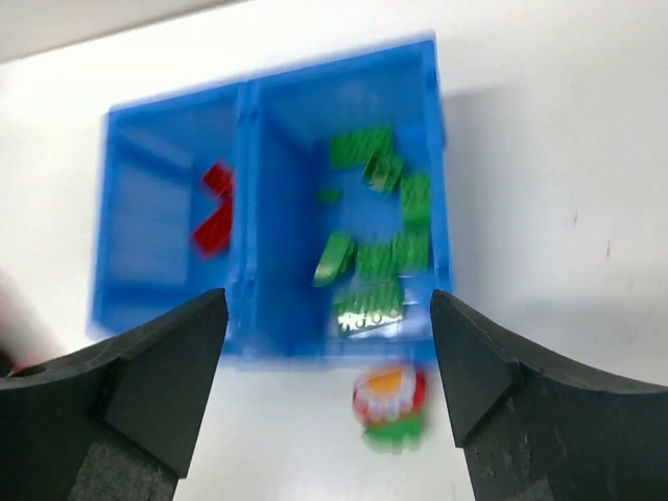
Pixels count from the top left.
For the surface at x=363, y=301 versus the surface at x=79, y=255, the deeper object is the surface at x=79, y=255.
For the surface at x=76, y=340 versus the surface at x=408, y=29, the deeper object is the surface at x=76, y=340.
For the surface at x=352, y=325 versus the surface at x=52, y=158, the deeper object is the surface at x=52, y=158.
Seen from the camera, the surface at x=164, y=478 lies at a depth of 10.1 cm.
